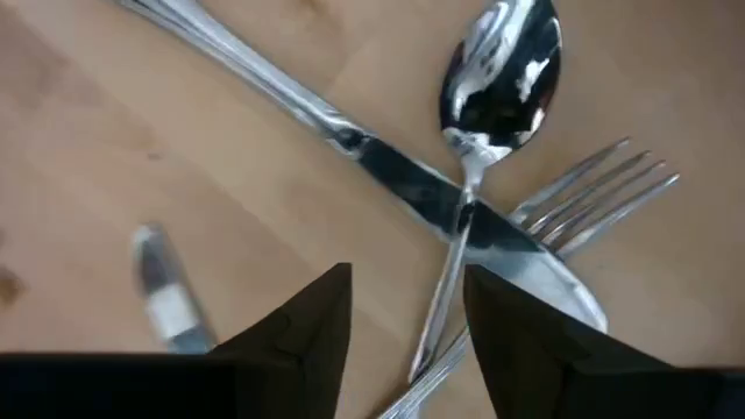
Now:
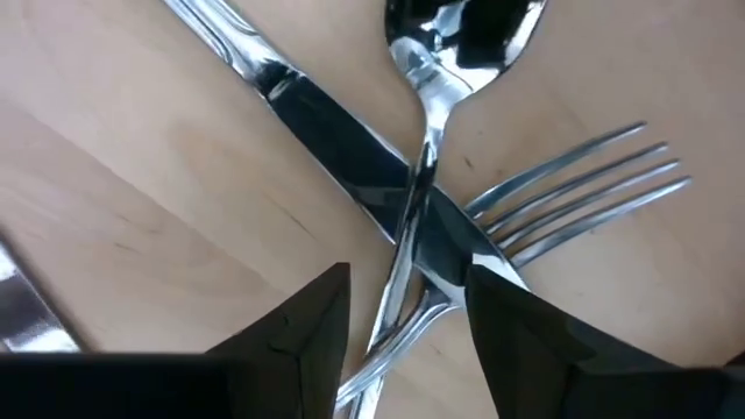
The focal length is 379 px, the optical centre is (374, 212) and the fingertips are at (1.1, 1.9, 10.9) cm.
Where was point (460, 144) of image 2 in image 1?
[497, 182]
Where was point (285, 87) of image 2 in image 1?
[362, 146]
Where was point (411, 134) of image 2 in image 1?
[458, 181]
